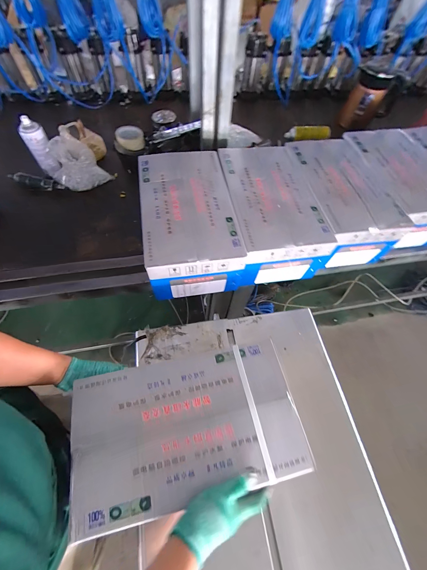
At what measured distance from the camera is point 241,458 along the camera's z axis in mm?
404

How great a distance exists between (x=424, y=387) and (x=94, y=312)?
6.340 feet

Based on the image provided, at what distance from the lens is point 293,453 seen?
413 mm

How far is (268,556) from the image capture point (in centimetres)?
48.7

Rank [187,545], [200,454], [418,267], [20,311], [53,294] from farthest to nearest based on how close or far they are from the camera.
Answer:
[418,267] > [20,311] > [53,294] > [200,454] > [187,545]

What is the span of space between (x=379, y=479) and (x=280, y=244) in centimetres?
150.3

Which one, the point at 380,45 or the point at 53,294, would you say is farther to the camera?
the point at 380,45

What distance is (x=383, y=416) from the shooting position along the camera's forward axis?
1355 mm

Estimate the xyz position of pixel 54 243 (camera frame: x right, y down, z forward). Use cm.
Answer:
(-50.0, -12.9, 74.7)

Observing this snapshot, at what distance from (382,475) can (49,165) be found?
2.08m

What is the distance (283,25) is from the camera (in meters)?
0.76

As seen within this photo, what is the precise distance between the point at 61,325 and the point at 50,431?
1095mm

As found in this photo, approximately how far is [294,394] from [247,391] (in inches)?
8.31

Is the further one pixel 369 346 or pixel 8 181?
pixel 369 346

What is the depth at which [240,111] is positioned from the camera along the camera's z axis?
113.4cm

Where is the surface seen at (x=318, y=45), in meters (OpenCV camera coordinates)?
(0.455, -1.033, 1.025)

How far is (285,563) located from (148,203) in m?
0.83

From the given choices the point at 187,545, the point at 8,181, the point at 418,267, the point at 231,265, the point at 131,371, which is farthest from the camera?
the point at 418,267

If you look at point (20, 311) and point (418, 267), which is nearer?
point (20, 311)

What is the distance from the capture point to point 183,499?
37.8 centimetres

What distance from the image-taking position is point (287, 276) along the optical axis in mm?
683

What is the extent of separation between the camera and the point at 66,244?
0.74 meters

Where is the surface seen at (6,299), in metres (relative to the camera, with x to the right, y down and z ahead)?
(-0.554, 0.039, 0.635)
